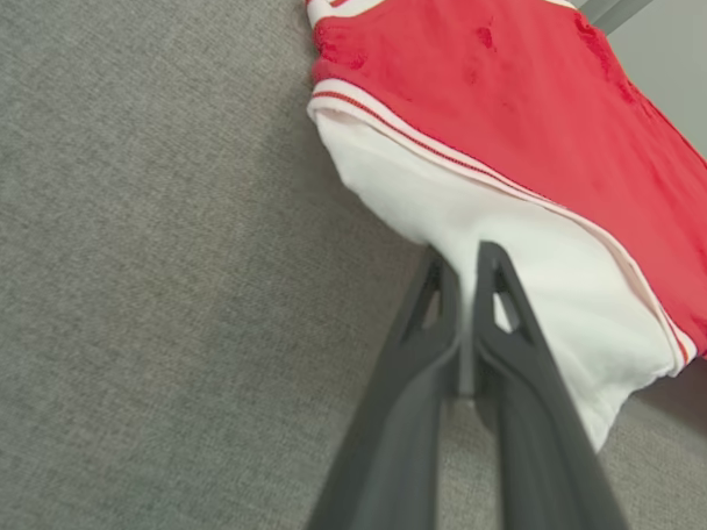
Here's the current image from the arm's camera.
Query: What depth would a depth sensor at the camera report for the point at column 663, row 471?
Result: 238 millimeters
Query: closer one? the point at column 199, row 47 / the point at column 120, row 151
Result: The point at column 120, row 151
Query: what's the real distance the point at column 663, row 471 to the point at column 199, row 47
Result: 252 millimeters
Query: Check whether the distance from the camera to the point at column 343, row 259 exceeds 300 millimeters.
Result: No
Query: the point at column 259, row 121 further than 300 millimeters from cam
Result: No
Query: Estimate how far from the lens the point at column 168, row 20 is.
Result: 184 millimeters
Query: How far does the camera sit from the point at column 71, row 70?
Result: 162 millimeters
